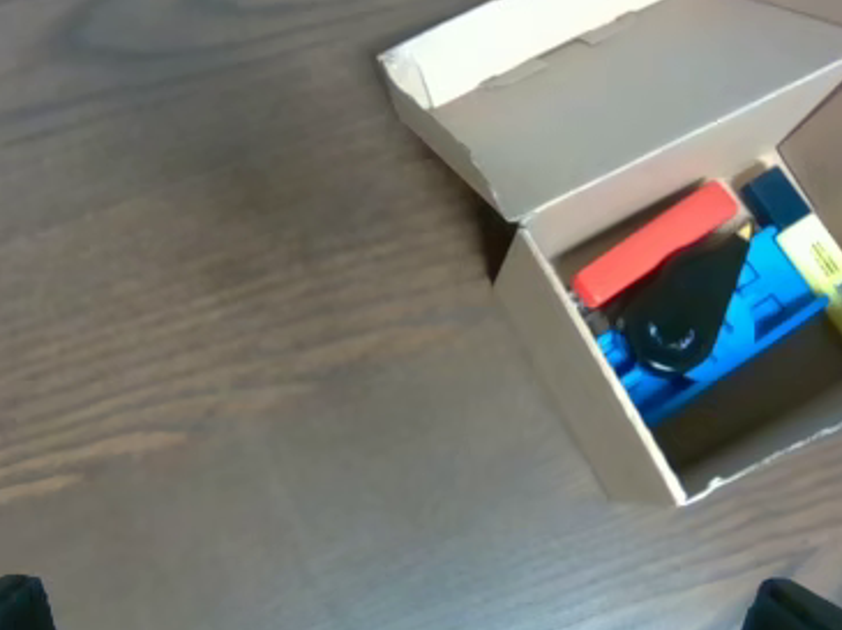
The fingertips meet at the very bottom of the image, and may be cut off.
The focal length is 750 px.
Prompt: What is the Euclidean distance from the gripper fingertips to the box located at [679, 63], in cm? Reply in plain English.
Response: Close to 36.1 cm.

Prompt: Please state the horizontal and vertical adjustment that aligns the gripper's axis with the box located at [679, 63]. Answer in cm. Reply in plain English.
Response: It's 14.5 cm right and 3.8 cm up in the gripper's frame.

